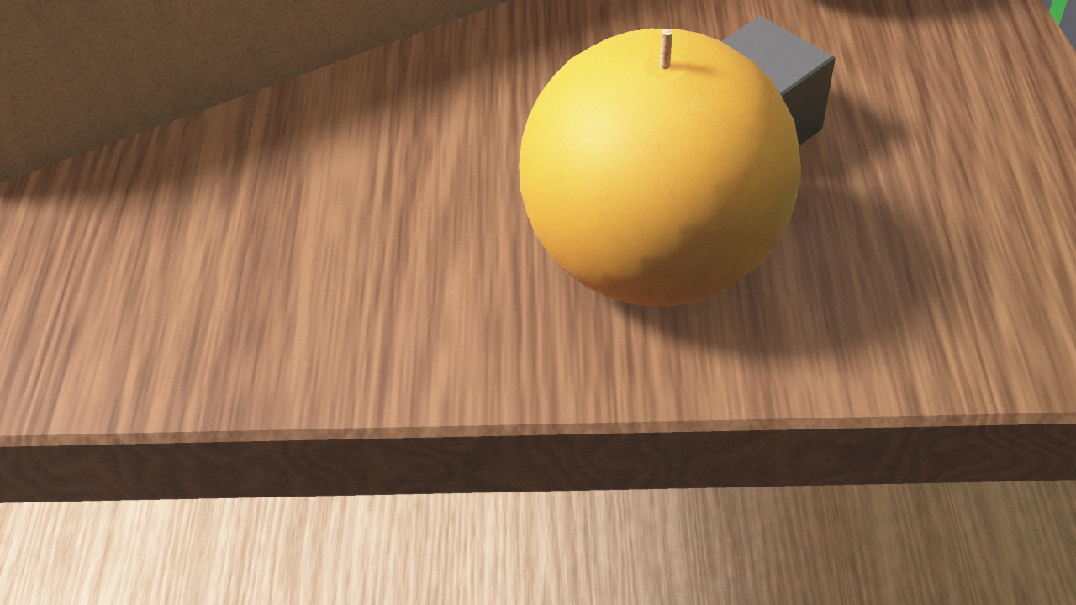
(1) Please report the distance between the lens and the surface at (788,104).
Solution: 38.0 centimetres.
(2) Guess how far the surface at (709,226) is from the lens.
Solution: 31.7 centimetres.
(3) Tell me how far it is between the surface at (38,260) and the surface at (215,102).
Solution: 7.8 centimetres.
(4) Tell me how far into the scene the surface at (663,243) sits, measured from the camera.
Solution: 31.8 centimetres.
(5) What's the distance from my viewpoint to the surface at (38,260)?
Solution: 37.7 centimetres.
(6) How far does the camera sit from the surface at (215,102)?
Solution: 42.0 centimetres.
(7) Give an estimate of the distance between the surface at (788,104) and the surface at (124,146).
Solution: 20.2 centimetres.
